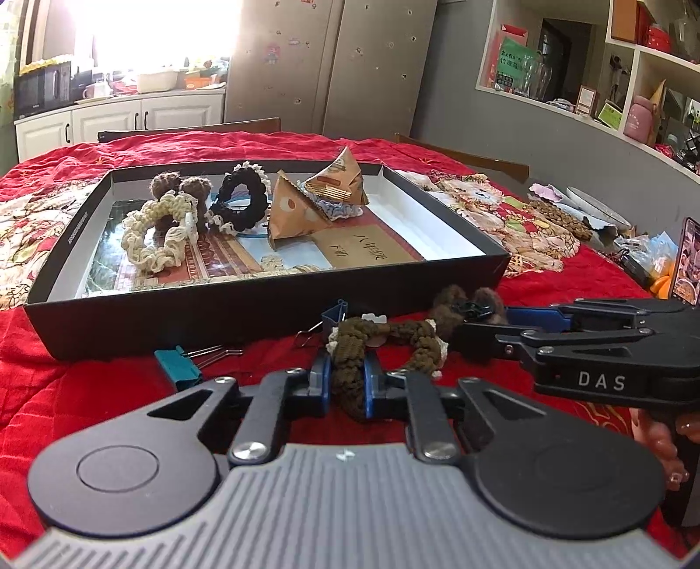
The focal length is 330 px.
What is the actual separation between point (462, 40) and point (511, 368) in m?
1.587

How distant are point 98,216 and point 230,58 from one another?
48.25 inches

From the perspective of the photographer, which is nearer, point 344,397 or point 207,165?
point 344,397

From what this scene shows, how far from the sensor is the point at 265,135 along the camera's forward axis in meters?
0.571

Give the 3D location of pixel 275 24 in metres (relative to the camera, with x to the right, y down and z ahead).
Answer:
(-0.298, -1.058, 1.029)

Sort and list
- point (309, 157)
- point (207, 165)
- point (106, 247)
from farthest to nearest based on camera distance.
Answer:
point (309, 157), point (207, 165), point (106, 247)

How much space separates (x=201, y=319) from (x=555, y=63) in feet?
11.054

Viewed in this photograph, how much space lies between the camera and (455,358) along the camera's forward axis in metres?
0.185

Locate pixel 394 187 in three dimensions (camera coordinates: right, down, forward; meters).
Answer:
(0.055, -0.105, 0.365)

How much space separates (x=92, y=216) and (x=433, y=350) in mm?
280

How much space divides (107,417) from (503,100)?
55.73 inches

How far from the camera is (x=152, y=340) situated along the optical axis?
14.6cm

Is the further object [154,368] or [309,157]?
[309,157]

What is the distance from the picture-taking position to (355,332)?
154 mm

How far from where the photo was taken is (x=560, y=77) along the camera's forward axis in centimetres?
209.3

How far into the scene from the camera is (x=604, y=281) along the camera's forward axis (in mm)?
322

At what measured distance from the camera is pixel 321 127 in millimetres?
1383

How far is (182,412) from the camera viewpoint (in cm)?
7.4

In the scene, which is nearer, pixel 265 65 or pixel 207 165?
pixel 207 165

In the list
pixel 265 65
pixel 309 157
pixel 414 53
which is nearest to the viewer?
pixel 309 157

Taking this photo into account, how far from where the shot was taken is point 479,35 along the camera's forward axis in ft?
3.477

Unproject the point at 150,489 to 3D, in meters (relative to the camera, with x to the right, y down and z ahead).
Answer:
(-0.036, 0.038, 0.042)

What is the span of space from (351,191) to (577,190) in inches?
31.87
